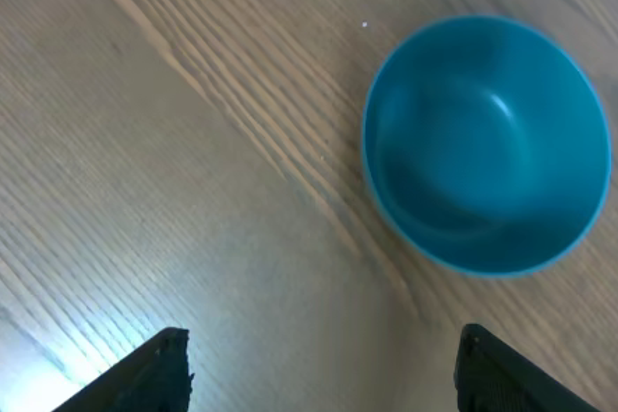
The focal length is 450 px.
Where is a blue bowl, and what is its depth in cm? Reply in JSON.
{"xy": [487, 138], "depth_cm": 35.2}
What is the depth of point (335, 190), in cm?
33.1
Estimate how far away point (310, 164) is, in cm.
33.1
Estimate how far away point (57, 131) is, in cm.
30.9
